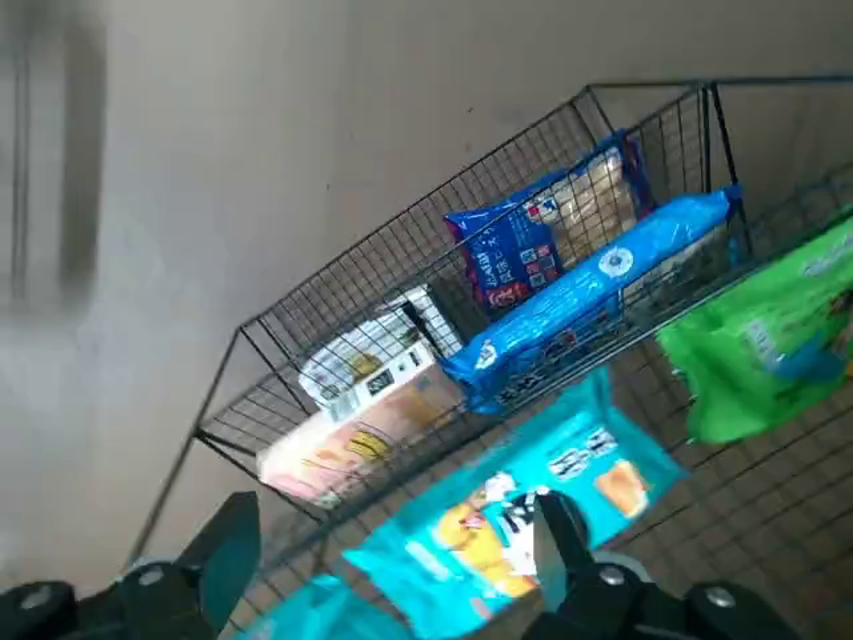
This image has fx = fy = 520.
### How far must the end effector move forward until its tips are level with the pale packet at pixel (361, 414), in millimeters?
Along the gripper's pointing direction, the pale packet at pixel (361, 414) lies ahead of the fingertips by 206 mm.

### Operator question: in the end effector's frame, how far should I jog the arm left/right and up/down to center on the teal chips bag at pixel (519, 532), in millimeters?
The alignment correction needed for the teal chips bag at pixel (519, 532) in the end effector's frame is 41 mm to the right and 23 mm down.

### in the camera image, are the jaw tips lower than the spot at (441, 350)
Yes.

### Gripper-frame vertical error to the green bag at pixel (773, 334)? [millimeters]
For the arm to point straight at the green bag at pixel (773, 334), its up/down shift in the gripper's frame is 50 mm up.

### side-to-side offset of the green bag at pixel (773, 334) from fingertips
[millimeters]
The TCP must translate sideways to align with the green bag at pixel (773, 334), by 118 mm to the right.

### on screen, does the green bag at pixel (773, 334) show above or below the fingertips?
The green bag at pixel (773, 334) appears above the fingertips in the frame.

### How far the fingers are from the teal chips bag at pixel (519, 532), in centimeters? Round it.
The gap from the gripper tips to the teal chips bag at pixel (519, 532) is around 5 cm.

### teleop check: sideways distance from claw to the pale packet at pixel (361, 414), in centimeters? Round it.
To line the gripper up with the pale packet at pixel (361, 414), it needs to move 4 cm to the left.

